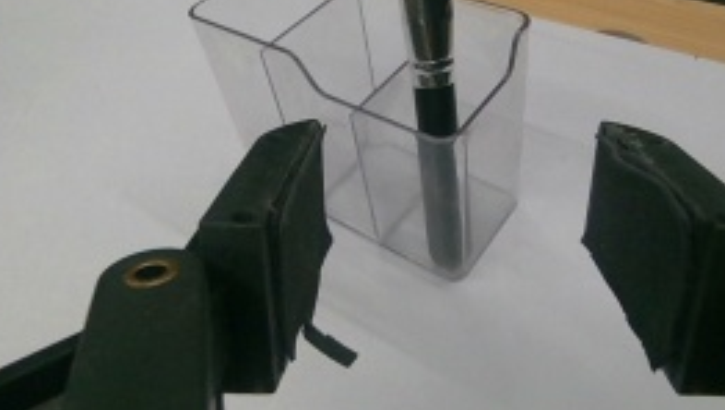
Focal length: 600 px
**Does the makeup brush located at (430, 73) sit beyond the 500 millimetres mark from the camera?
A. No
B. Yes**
A. No

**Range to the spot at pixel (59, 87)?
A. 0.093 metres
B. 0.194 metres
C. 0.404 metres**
C. 0.404 metres

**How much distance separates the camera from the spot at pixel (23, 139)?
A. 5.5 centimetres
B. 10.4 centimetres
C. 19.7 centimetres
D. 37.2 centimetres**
D. 37.2 centimetres

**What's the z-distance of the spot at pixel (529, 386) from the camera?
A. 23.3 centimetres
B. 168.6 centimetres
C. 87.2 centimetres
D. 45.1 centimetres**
A. 23.3 centimetres

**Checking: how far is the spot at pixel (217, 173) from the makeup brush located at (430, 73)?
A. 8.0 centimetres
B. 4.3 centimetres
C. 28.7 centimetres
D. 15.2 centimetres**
D. 15.2 centimetres

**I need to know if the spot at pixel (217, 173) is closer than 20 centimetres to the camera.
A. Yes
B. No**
B. No

